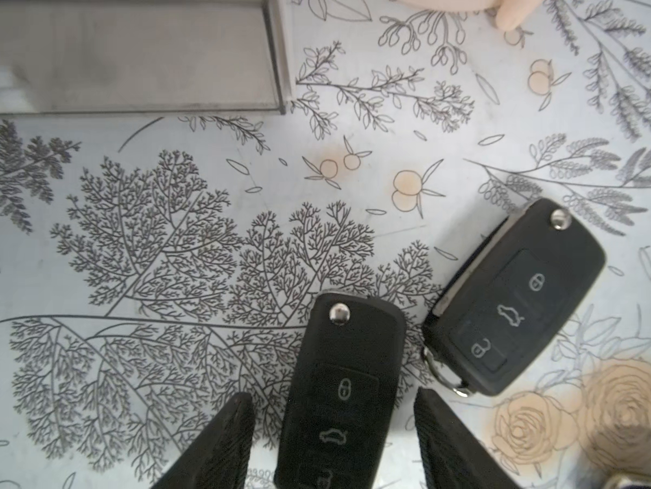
- the black flip car key at (x=340, y=402) z-depth (centimeters): 8.6
- point (x=470, y=236) depth (centimeters): 10.5
- point (x=68, y=259) range from camera (centimeters): 9.8
- the black flip car key at (x=340, y=402) ↔ point (x=215, y=290) distance (centimeters): 5.6
